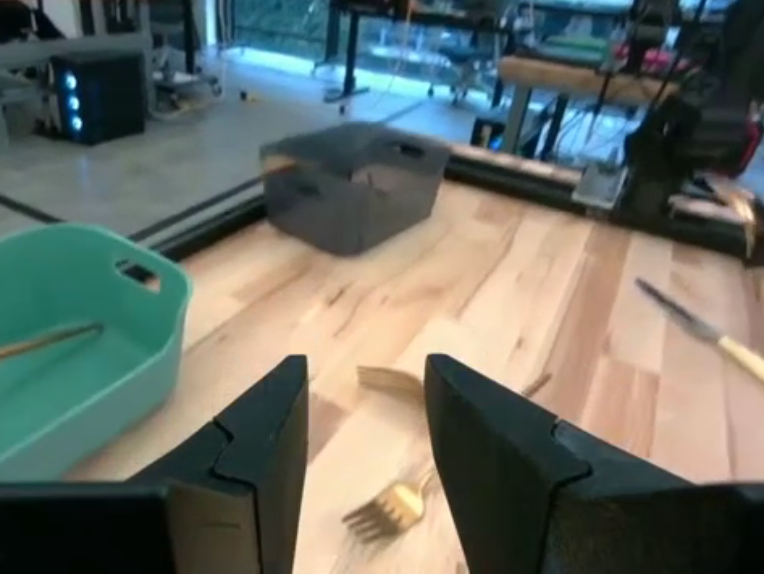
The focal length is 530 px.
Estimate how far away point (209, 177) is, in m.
2.827
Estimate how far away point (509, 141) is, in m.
1.982
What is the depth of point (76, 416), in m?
0.265
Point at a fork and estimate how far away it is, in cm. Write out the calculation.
Pixel: (391, 511)
Edge pixels: (386, 489), (411, 526)
Size in pixels = sqrt((411 - 386)^2 + (526 - 489)^2) = 45 px
Physical size: about 2.3 cm
Depth = focal length * physical size / size in pixels = 530 * 2.3 / 45 = 27.1 cm
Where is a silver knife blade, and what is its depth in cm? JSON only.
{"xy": [690, 322], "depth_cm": 46.7}
